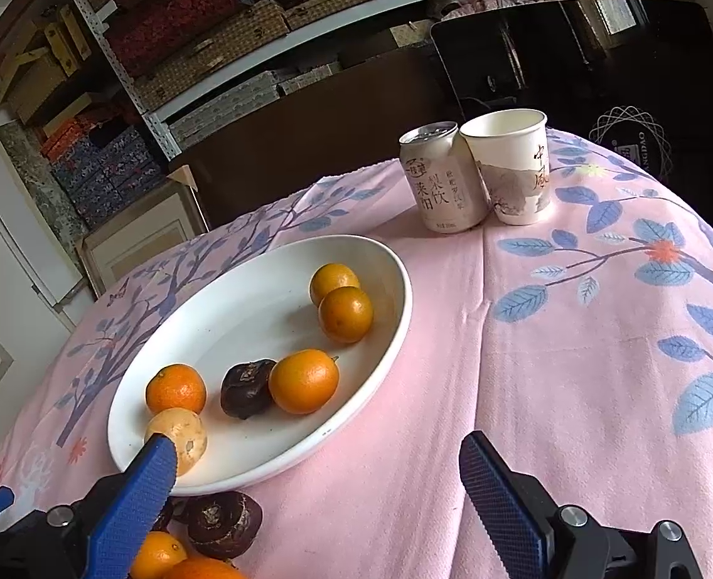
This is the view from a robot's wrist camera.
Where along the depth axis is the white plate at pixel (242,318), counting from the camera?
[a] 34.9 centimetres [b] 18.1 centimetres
[a] 34.9 centimetres

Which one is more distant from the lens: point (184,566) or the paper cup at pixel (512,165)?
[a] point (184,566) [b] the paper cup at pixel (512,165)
[b] the paper cup at pixel (512,165)

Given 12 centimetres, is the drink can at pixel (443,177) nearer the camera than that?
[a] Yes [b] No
[b] No

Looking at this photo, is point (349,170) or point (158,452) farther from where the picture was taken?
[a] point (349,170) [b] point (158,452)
[a] point (349,170)

